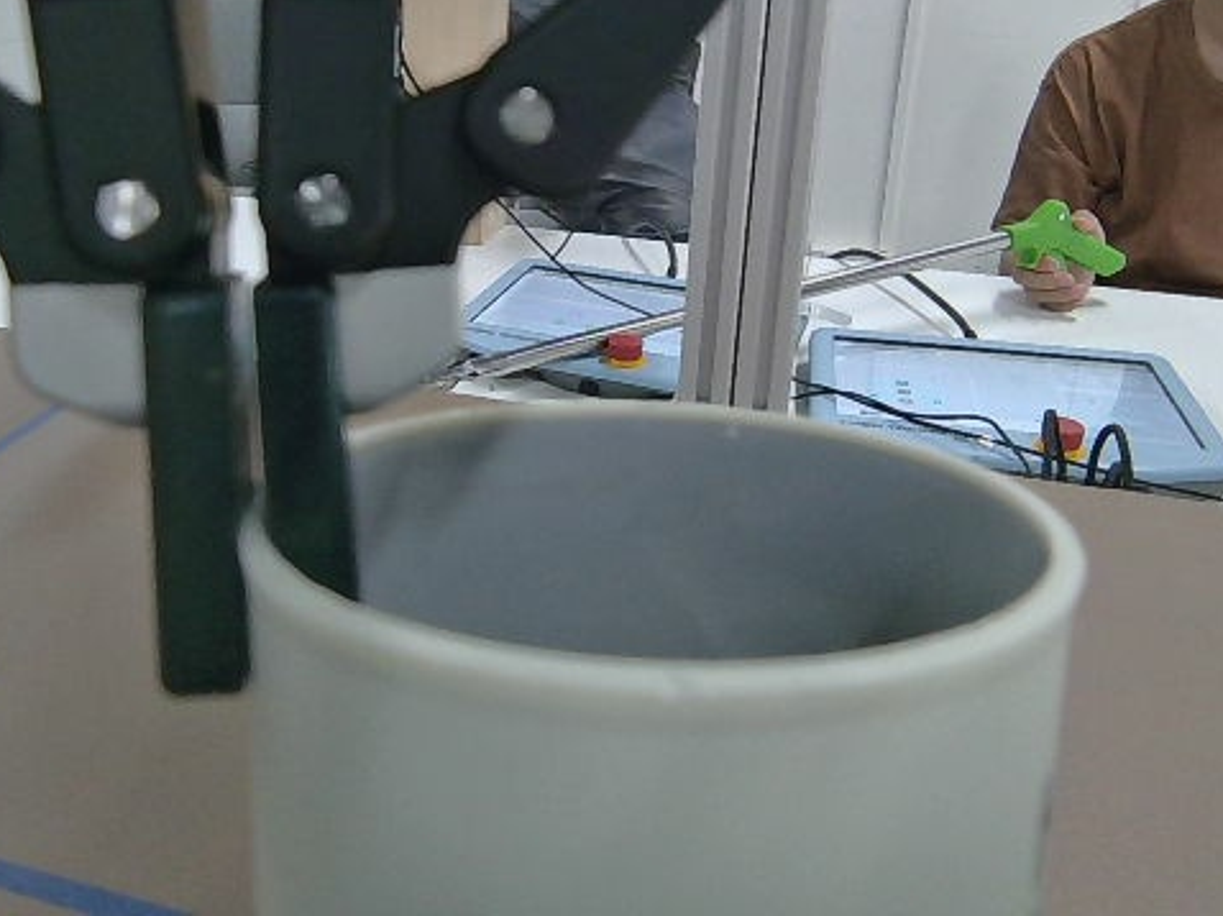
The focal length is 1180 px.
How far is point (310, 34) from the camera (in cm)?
11.7
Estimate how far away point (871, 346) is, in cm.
103.2
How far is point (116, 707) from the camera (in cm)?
46.5
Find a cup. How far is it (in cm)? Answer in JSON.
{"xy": [623, 756], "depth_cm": 8.9}
